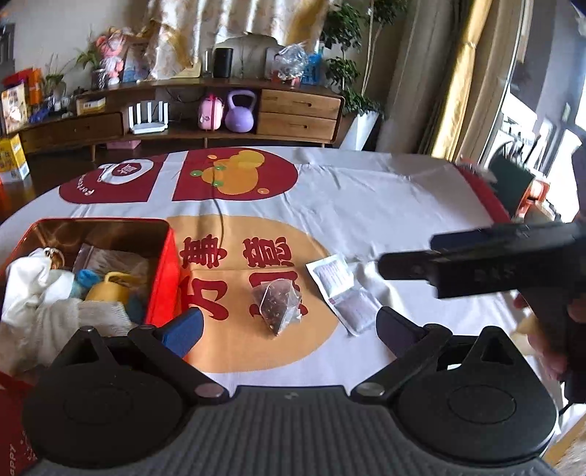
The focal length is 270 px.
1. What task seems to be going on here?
Small packets seem to be being moved between the table and a box.
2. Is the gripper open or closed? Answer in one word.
Open
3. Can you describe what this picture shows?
A black gripper faces a table with a cartoon-patterned cover, a couple of small packets and a red box full of items, with a wooden sideboard, plants and curtains behind.
4. Estimate how far from the lens the white paper packet at pixel x=340, y=289 is. Give it in meters. Just the number.
0.29
